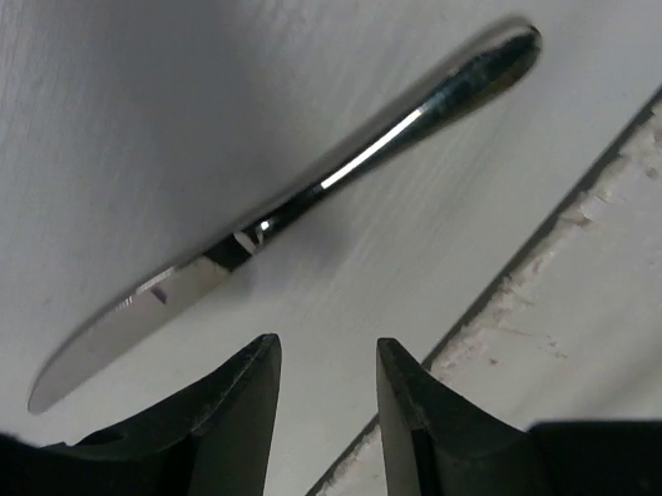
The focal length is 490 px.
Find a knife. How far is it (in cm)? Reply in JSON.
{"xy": [499, 59], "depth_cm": 13.1}
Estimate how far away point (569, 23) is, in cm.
13.4
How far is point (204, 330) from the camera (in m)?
0.163
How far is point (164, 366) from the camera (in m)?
0.167
